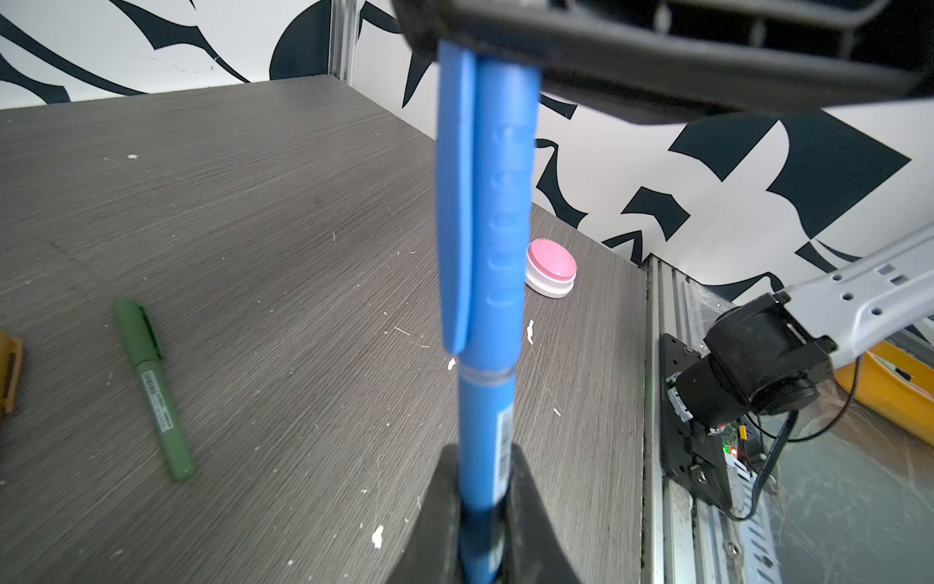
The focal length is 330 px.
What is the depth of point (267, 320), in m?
0.279
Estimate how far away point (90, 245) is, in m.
0.266
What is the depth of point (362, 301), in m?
0.326
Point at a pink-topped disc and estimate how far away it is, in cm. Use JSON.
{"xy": [551, 265], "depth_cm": 43.3}
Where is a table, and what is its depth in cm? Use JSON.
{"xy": [253, 202], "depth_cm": 35.9}
